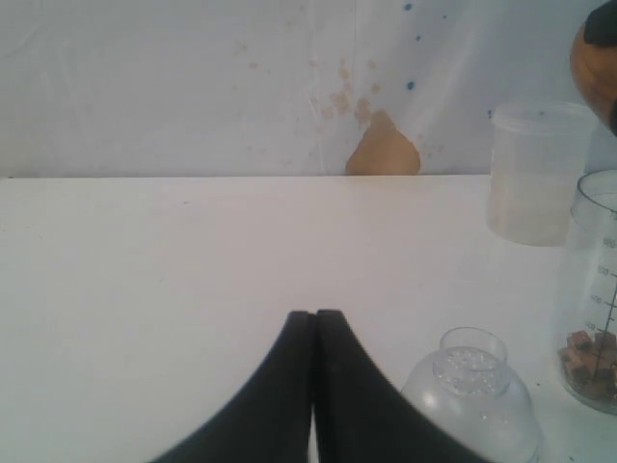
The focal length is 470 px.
Of the spot at pixel (115, 39) and the spot at pixel (54, 303), the one in front from the camera's view is the spot at pixel (54, 303).
The camera sees the spot at pixel (111, 22) at a depth of six hundred thirty-two millimetres.
Depth-wise, of the spot at pixel (412, 248) and the spot at pixel (608, 337), the nearer is the spot at pixel (608, 337).
Measured in 3D, the distance from the spot at pixel (282, 287) to the spot at pixel (111, 22) is four hundred thirty-two millimetres.
The camera's distance to the spot at pixel (592, 379) comes out to three hundred twenty-one millimetres.
Looking through the camera, the spot at pixel (282, 287) is about four hundred sixty-seven millimetres away.
